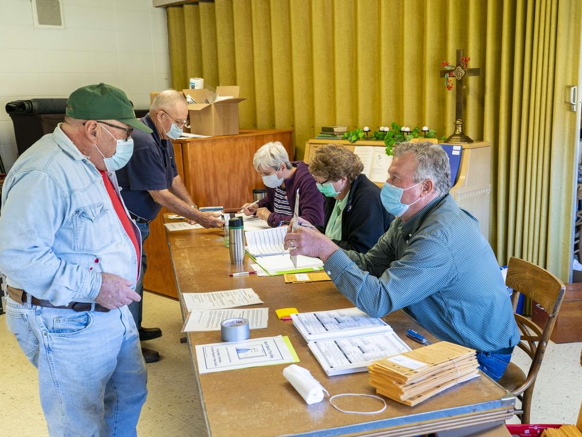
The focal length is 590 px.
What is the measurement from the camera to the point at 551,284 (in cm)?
231

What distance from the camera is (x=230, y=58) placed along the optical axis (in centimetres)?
610

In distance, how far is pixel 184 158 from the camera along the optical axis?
487cm

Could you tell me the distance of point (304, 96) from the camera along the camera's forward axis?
18.1ft

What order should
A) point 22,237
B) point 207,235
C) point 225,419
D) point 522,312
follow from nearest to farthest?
point 225,419
point 22,237
point 207,235
point 522,312

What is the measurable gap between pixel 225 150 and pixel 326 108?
1.03 m

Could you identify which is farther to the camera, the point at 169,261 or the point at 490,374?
the point at 169,261

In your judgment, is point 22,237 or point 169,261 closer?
point 22,237

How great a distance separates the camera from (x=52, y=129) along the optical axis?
5.26 meters

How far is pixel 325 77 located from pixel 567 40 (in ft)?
6.90

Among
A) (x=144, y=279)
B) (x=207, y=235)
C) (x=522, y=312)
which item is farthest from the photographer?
(x=144, y=279)

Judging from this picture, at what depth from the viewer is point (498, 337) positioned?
216 centimetres

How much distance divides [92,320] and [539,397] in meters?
2.42

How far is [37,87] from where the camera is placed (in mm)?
6029

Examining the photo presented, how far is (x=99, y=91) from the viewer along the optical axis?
204 cm

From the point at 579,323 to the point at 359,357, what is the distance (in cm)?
271

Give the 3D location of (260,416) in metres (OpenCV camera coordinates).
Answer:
(-0.08, 0.50, 1.51)

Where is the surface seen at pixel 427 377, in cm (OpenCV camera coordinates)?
(36, 42, 156)

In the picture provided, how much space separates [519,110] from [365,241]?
1983mm

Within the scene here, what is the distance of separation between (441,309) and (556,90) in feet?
8.28

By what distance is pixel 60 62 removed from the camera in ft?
20.1

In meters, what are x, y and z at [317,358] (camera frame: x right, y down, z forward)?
(0.08, 0.42, 1.79)

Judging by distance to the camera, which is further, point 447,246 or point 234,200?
point 234,200
